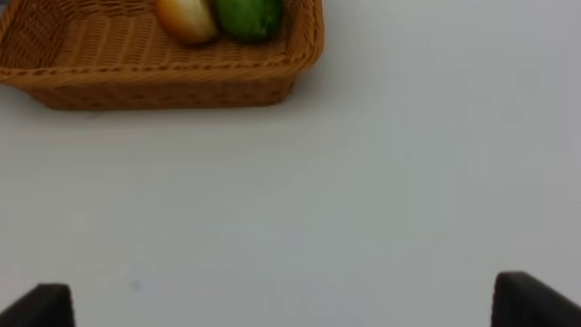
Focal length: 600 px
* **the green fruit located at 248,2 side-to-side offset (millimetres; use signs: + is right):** -14
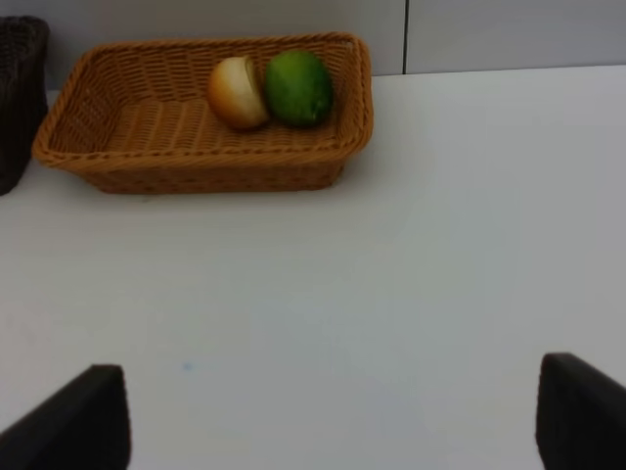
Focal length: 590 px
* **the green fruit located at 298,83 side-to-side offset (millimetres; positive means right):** -14
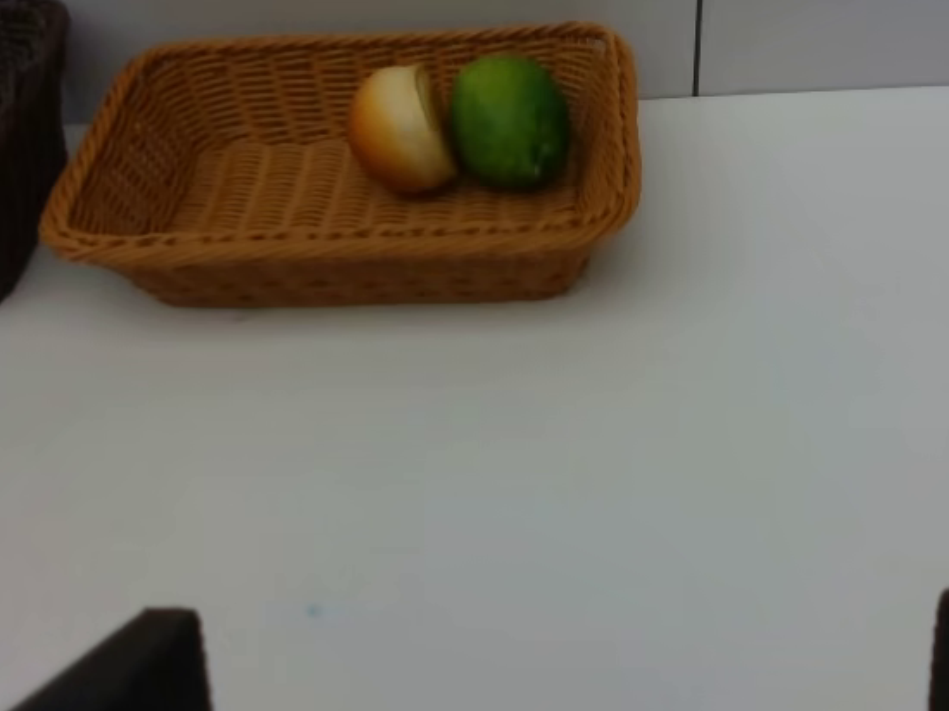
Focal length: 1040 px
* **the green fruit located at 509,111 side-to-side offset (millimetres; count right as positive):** -14
